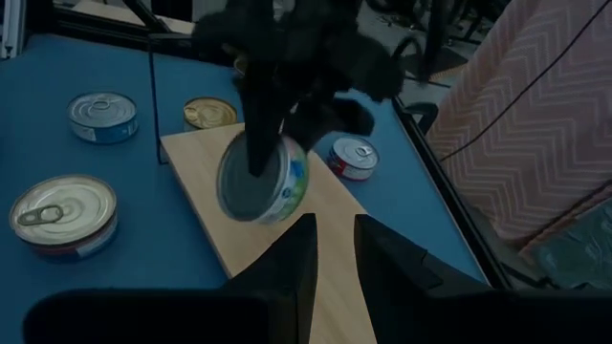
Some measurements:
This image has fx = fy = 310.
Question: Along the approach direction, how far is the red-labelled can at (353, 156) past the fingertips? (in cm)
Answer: 39.6 cm

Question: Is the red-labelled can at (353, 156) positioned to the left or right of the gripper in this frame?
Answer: Right

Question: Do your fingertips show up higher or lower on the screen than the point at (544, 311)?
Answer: Higher

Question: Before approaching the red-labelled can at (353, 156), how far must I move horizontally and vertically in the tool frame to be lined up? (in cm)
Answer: 6.3 cm to the right; 9.8 cm down

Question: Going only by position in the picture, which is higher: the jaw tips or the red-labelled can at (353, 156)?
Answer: The red-labelled can at (353, 156)

